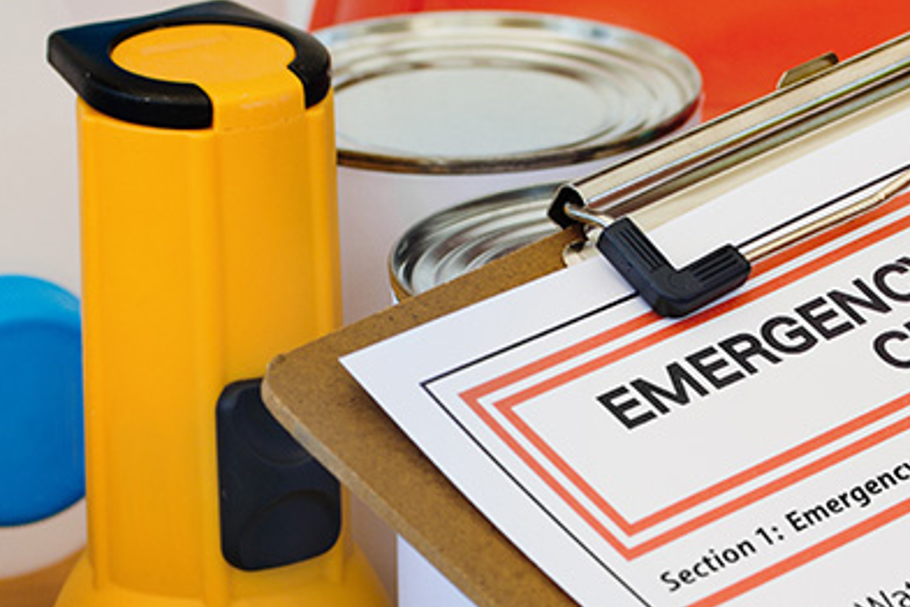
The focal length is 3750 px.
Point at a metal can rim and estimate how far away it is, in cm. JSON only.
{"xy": [510, 47], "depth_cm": 73.1}
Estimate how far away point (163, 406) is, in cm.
63.3
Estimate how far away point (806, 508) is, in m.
0.556
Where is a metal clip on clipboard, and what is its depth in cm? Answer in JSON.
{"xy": [839, 100], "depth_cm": 62.0}
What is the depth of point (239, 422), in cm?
63.0
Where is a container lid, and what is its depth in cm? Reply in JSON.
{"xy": [501, 89], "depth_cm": 71.8}
